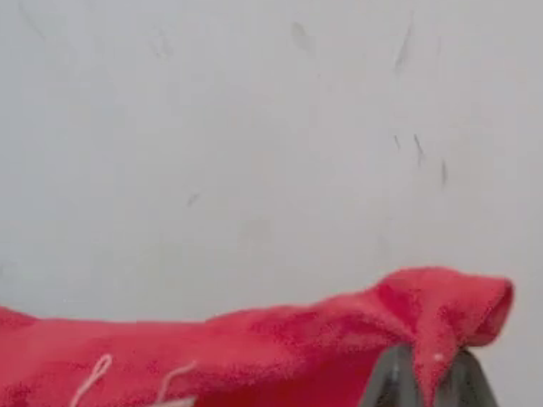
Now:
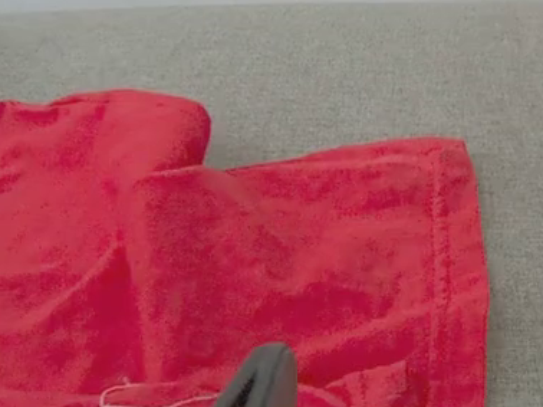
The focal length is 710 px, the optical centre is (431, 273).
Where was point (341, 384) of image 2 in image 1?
out of view
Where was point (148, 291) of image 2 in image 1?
out of view
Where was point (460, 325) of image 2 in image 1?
out of view
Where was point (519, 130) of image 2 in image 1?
out of view
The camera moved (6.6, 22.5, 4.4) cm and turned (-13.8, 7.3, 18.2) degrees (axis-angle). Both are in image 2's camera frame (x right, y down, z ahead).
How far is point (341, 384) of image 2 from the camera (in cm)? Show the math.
In image 1: out of view, so can't triangulate
Depth by eye ≈ 20.0 cm
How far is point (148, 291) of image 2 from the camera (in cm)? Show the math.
In image 1: out of view, so can't triangulate
Depth by eye ≈ 20.5 cm
